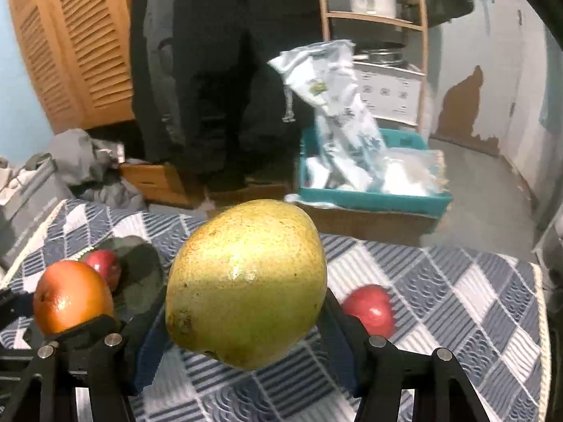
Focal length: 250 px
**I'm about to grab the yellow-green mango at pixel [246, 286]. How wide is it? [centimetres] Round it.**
Around 6 centimetres across.

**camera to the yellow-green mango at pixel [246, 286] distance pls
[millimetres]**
It's about 80 millimetres away.

